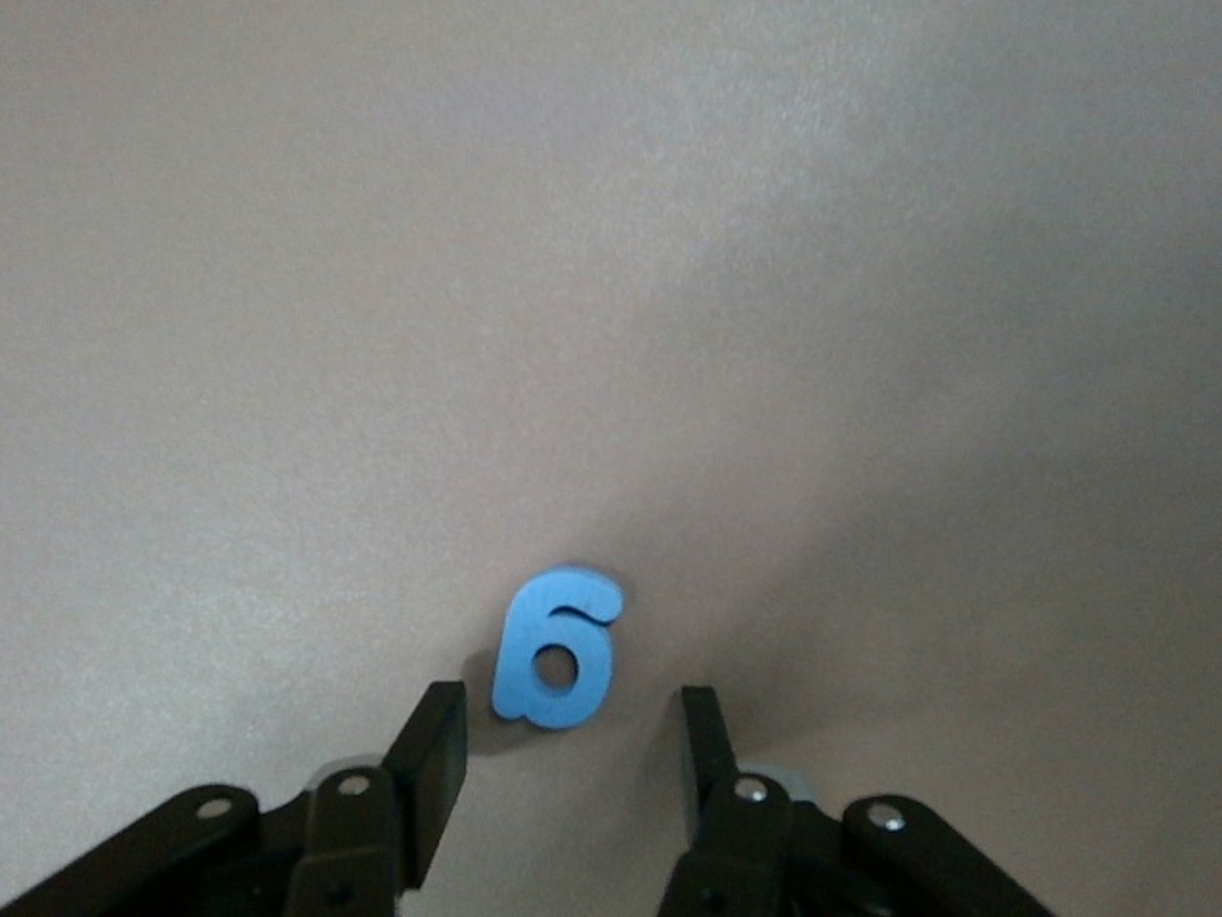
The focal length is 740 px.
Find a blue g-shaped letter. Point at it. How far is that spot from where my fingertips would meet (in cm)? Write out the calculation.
Where the fingertips would meet: at (570, 746), depth ≈ 16.4 cm
Blue g-shaped letter: at (566, 606), depth ≈ 15.4 cm
Ahead = object depth - fingertip depth = 15.4 - 16.4 = -1.0 cm
Right of the fingertips ≈ 0.0 cm
Down from the fingertips ≈ -3.3 cm
Total distance = √(ahead² + right² + down²) = √((-1.0)² + 0.0² + (-3.3)²) = 3.4 cm
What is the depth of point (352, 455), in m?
0.159
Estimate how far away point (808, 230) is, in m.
0.153
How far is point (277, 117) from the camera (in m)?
0.157
